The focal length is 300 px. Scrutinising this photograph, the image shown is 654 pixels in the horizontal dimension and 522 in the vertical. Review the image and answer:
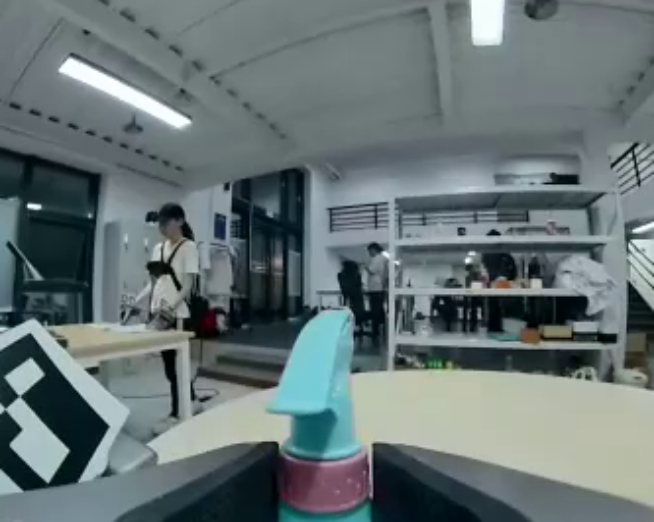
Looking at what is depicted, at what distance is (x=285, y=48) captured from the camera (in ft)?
7.04

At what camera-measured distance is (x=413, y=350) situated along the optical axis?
2894mm

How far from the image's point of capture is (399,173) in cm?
596.9

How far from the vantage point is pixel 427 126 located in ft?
10.06

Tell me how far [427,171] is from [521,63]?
12.934 feet

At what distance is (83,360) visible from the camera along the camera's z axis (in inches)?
38.50

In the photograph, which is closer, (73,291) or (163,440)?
(163,440)

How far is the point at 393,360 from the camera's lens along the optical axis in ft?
8.09

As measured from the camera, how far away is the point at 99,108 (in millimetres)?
2549

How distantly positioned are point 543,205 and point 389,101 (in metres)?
1.81

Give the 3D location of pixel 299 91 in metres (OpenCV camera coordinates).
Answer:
(-0.260, -1.647, 2.706)

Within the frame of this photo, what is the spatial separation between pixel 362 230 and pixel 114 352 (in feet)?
17.10

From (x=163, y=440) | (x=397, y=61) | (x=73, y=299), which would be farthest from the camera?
(x=73, y=299)

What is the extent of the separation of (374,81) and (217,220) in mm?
3505

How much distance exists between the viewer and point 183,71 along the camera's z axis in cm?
214.7

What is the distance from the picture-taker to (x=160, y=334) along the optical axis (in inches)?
56.65

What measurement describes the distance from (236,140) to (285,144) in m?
0.62

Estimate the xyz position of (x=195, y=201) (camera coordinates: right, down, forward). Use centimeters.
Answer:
(-213.3, -100.6, 461.1)

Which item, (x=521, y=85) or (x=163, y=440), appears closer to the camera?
(x=163, y=440)

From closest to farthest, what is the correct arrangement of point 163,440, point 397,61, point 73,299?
point 163,440
point 397,61
point 73,299

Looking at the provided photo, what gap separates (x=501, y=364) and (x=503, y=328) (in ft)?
1.26

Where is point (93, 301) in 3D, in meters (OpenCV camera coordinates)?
(-2.926, 0.438, 3.127)
